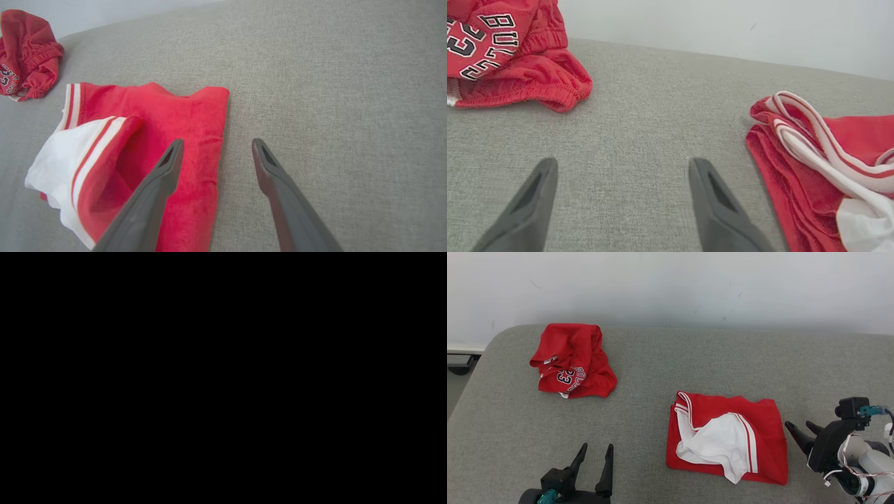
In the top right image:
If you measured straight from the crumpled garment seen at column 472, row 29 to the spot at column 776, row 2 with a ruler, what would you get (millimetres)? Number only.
519

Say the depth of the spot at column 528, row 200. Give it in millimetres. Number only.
83

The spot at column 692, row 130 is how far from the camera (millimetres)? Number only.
263

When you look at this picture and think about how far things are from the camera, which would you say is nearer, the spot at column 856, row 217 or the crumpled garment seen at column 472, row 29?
spot at column 856, row 217

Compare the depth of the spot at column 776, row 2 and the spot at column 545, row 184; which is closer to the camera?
spot at column 545, row 184

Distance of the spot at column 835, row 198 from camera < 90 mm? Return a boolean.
False

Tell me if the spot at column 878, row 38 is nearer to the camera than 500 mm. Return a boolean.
False

